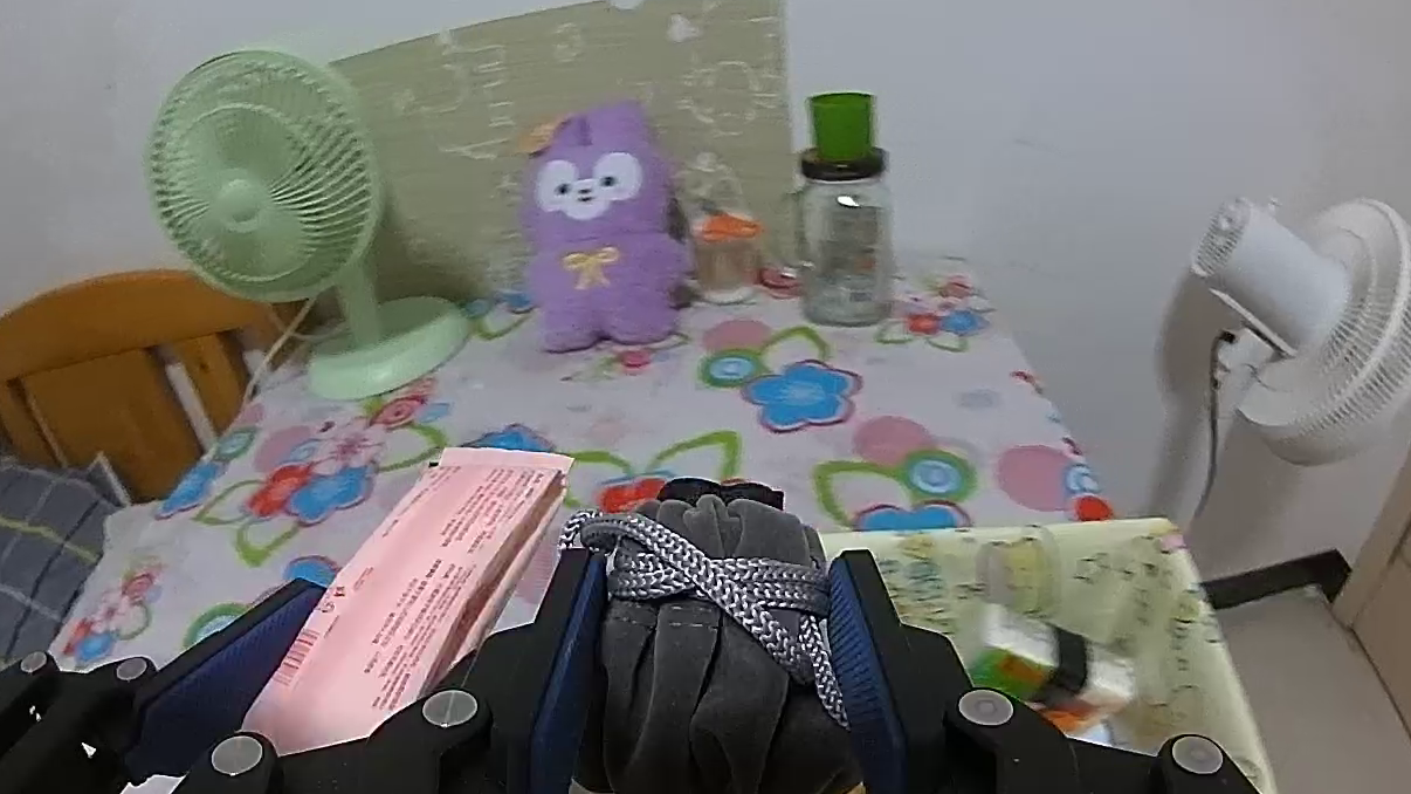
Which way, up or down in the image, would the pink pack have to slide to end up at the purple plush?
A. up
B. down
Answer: A.
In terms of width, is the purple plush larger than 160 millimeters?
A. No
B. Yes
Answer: A.
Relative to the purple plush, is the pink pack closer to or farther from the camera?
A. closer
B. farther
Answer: A.
